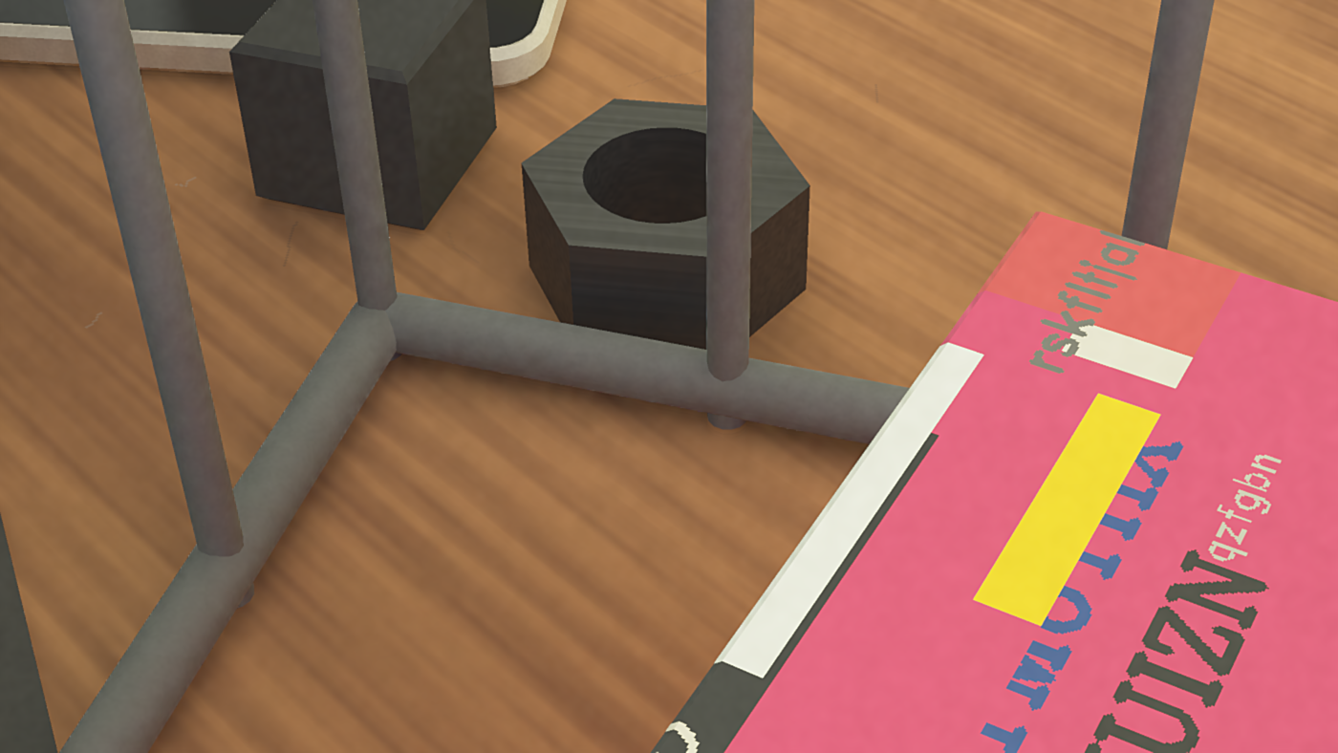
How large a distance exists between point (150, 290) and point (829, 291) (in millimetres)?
120

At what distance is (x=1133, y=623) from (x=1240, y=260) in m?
0.167

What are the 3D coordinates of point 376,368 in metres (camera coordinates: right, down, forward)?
(-0.043, -0.001, 0.293)

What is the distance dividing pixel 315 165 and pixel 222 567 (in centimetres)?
8.9

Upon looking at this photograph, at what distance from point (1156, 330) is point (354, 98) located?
0.407ft

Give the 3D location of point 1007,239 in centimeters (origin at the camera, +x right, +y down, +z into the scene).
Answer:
(5.5, -2.2, 32.5)

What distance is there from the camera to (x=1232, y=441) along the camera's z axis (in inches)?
7.18

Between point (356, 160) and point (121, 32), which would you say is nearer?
point (121, 32)

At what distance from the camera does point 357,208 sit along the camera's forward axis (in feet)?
0.935

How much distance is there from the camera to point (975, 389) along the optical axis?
7.41 inches

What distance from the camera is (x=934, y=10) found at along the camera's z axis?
0.378 m

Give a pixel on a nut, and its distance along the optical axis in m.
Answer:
[654, 185], 0.322 m

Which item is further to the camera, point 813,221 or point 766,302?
point 813,221

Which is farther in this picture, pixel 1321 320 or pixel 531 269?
pixel 531 269

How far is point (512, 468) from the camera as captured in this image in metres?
0.287

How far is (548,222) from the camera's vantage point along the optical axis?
301 millimetres

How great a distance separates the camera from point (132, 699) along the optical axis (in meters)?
0.243

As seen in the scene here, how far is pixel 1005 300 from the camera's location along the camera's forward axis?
0.198 m
